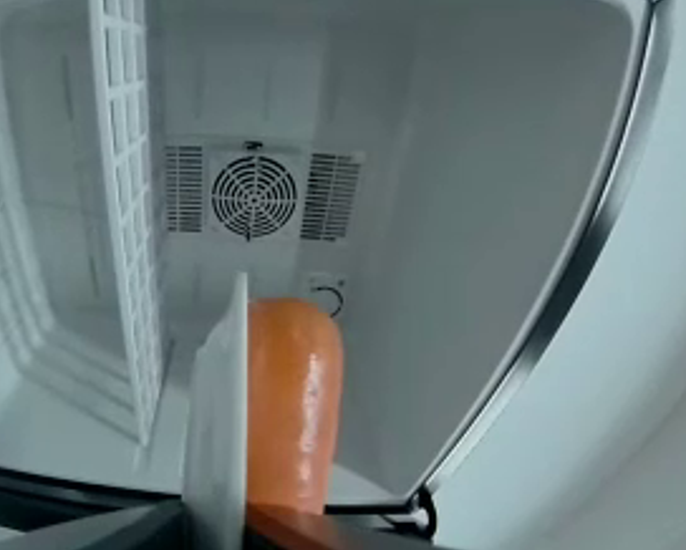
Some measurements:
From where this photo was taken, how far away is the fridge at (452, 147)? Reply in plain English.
The camera sees the fridge at (452, 147) at a depth of 30 centimeters.
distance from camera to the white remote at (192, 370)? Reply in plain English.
The camera can't see the white remote from here.
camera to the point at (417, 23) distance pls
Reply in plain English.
The range from the camera to the point at (417, 23) is 30 centimeters.
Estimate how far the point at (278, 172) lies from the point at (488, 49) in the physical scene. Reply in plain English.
The real-world distance between the point at (488, 49) and the point at (278, 172) is approximately 19 centimeters.
